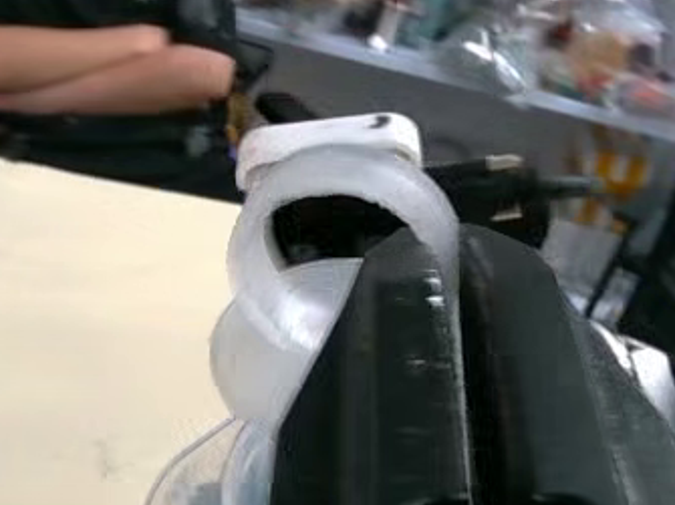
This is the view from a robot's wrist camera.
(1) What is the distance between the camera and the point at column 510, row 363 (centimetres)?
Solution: 6.7cm
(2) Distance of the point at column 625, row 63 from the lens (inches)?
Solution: 60.3in
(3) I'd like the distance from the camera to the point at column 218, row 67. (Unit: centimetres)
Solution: 106.3cm
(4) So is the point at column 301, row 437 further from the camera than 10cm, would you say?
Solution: no
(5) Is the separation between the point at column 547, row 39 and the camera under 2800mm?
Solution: yes
